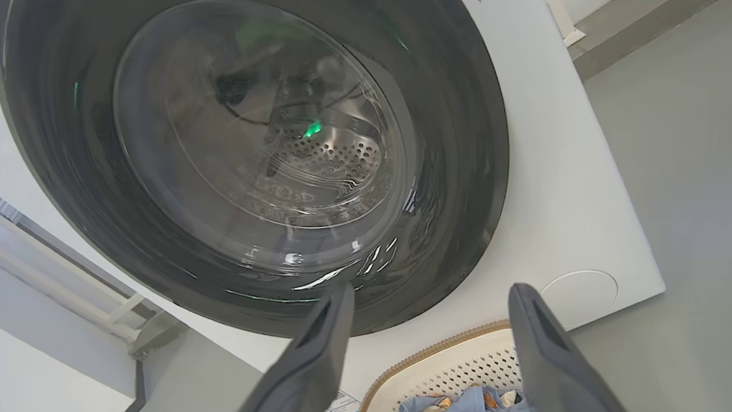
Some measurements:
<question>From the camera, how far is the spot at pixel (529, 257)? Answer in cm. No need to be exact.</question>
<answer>~44 centimeters</answer>
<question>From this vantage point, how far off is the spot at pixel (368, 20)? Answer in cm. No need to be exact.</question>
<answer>~31 centimeters</answer>
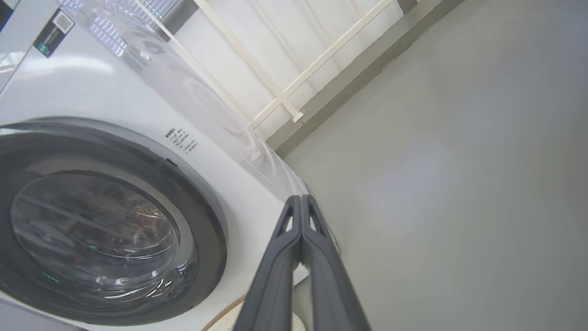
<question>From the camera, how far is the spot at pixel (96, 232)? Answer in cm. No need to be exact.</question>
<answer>~46 centimeters</answer>
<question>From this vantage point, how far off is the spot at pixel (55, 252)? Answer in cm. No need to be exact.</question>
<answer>~43 centimeters</answer>
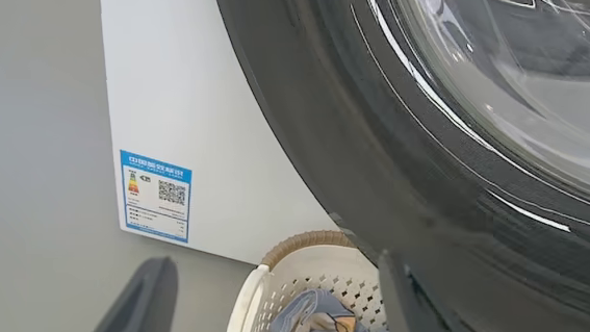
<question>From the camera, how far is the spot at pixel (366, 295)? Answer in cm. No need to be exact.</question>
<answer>~45 centimeters</answer>
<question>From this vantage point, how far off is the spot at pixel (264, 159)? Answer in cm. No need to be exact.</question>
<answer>~41 centimeters</answer>
